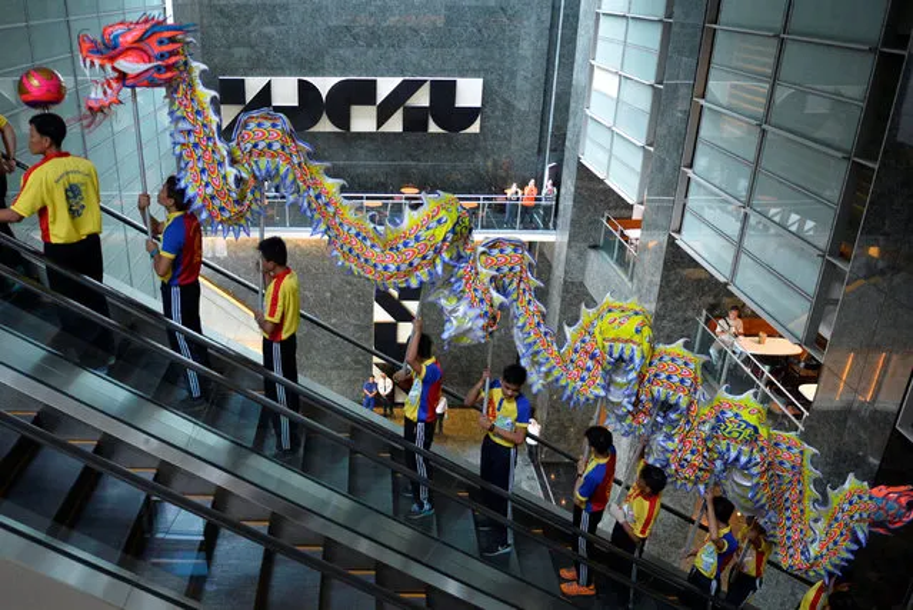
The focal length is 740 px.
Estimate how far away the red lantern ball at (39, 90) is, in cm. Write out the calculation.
Edge pixels: (17, 87), (66, 87)
Real span ≈ 29.6 cm
Apparent span = 66 - 17 = 49 px
Distance from the camera = focal length * real span / apparent span = 740 * 29.6 / 49 = 447.0 cm
